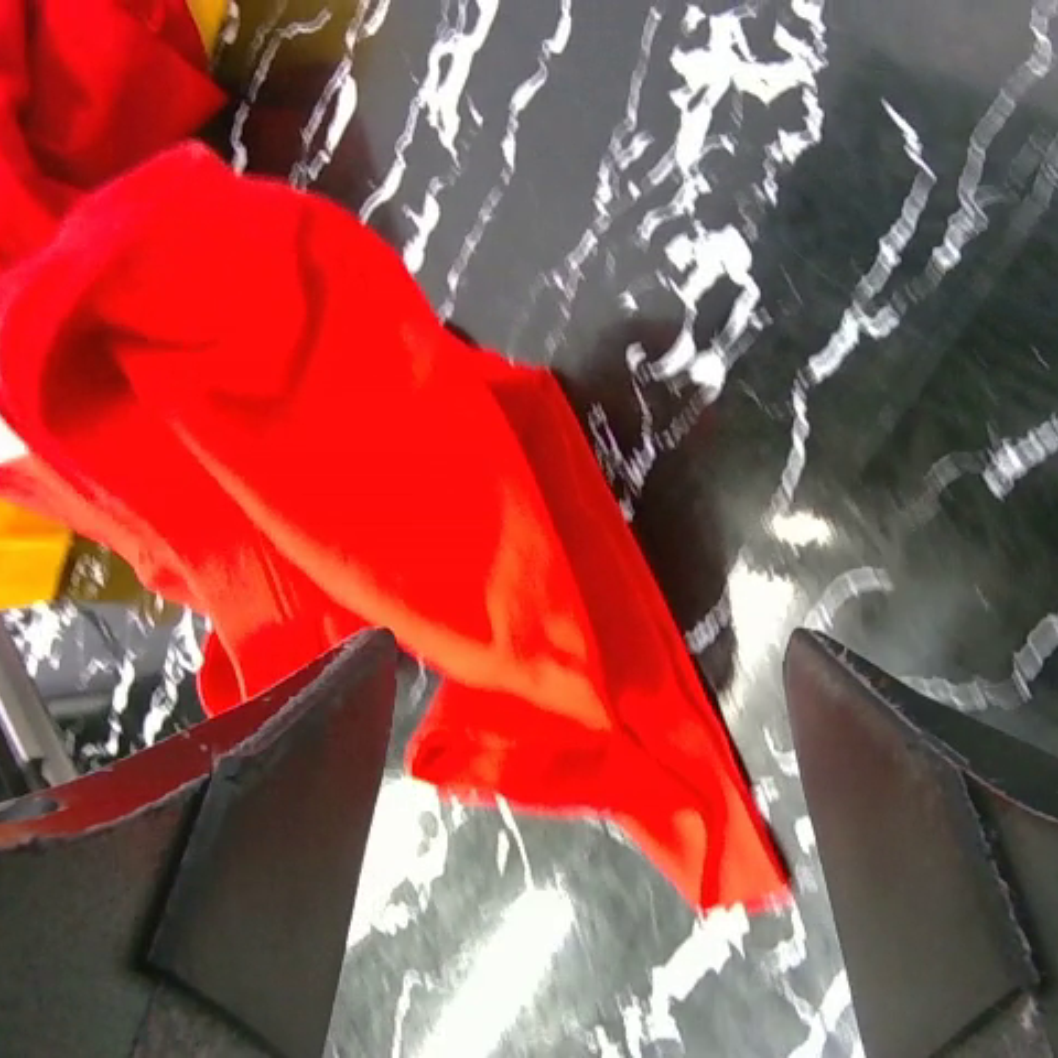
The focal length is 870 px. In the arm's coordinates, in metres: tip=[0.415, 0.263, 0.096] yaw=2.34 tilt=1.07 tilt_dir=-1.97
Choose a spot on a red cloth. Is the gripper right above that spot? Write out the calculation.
Red cloth: at (243, 402)
Spot straight below the gripper: (783, 633)
Gap right in the picture ~ -0.084 m
Gap up in the picture ~ 0.052 m
Picture right, in the arm's axes = (cos(yaw), sin(yaw)) = (cos(2.34), sin(2.34)) = (-0.696, 0.718)
Picture up, in the arm's axes = (-sin(yaw), cos(yaw)) = (-0.718, -0.696)
Move = gap right * picture right + gap up * picture up = -0.084 * (-0.696, 0.718) + 0.052 * (-0.718, -0.696) = (0.021, -0.097) m
New position = tip + move = (0.415, 0.263) + (0.021, -0.097) = (0.436, 0.166) m
Distance to move = sqrt(0.021**2 + (-0.097)**2) = 0.099 m
Lined up (within 0.02 m)? 0.099 >= 0.02, so no
